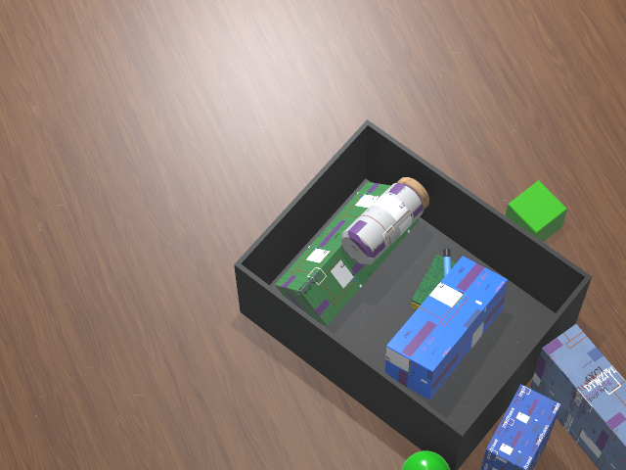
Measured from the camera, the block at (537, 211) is 8.0 feet away.
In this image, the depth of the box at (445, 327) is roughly 7.5 feet.
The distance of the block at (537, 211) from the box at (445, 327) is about 0.9 feet.
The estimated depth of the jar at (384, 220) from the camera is 7.6 feet.
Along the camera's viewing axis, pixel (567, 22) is 8.7 feet out.
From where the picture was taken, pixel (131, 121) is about 8.5 feet away.
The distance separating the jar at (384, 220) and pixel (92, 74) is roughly 1.9 feet.
